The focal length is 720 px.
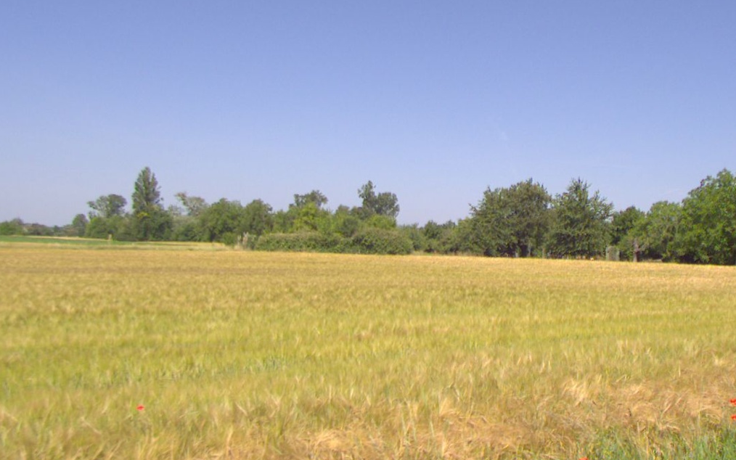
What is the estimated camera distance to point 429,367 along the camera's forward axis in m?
9.15

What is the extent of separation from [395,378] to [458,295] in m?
14.7

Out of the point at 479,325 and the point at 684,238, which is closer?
the point at 479,325

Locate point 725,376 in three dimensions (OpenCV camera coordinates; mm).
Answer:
(3916, 1549, 7529)

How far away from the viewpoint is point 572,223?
242 feet

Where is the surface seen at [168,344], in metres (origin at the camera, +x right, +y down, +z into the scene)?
(-2.95, 1.65, 10.96)

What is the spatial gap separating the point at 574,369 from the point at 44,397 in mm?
5608

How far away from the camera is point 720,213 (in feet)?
223

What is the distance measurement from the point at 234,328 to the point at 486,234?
67705 millimetres

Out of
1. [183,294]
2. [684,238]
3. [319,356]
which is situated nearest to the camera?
[319,356]

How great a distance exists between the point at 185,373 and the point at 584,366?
5.09m

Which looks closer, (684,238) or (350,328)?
(350,328)

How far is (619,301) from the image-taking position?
2275 centimetres

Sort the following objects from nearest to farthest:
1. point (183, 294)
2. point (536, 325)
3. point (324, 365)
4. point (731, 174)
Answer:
point (324, 365)
point (536, 325)
point (183, 294)
point (731, 174)

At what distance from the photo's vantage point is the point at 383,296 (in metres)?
20.8

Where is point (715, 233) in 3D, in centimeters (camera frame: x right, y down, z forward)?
(3361, 25, 6715)

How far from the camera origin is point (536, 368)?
8461 mm

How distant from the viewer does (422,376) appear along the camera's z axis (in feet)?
26.9

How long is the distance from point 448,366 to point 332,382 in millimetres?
1573

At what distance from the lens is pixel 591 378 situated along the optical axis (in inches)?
288

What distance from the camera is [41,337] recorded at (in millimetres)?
11315

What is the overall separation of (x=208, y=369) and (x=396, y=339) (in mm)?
3426

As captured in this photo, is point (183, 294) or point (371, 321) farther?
point (183, 294)
